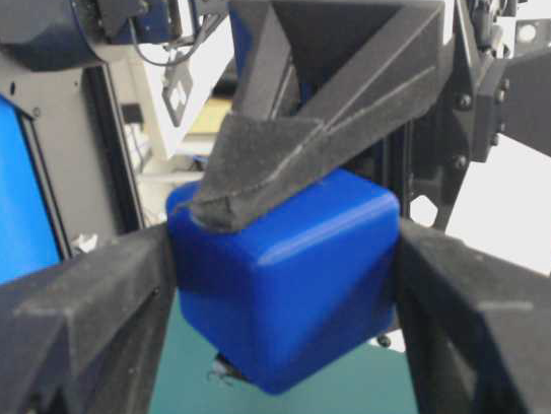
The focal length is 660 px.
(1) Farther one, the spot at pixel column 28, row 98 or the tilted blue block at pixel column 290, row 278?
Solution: The spot at pixel column 28, row 98.
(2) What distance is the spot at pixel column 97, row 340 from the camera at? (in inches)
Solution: 4.0 in.
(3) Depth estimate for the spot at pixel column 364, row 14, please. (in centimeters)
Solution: 18.2 cm.
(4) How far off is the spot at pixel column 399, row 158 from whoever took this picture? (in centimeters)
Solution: 20.7 cm.
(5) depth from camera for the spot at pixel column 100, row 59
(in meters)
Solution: 0.551 m.
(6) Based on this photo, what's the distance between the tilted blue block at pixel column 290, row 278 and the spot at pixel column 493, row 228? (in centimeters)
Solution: 261.9 cm.
